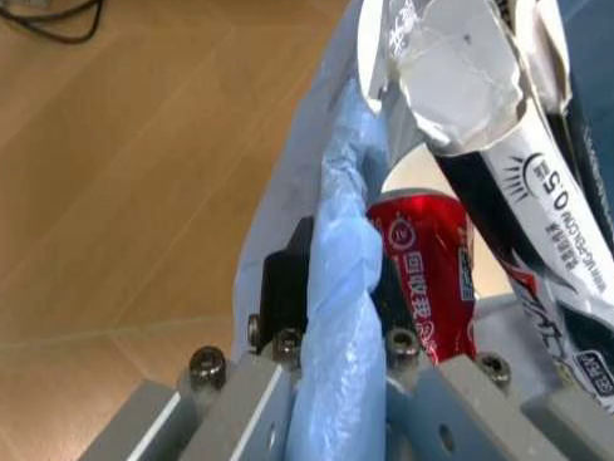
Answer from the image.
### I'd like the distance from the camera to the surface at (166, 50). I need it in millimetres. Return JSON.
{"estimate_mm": 688}

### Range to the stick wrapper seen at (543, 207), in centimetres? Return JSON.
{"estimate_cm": 8.4}

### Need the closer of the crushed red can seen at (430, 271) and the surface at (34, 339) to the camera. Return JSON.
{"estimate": "crushed red can seen at (430, 271)"}

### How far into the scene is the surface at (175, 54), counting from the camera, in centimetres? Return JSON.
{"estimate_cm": 68.8}

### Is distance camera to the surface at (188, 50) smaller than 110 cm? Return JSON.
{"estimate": true}

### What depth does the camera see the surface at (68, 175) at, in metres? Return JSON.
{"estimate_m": 0.583}

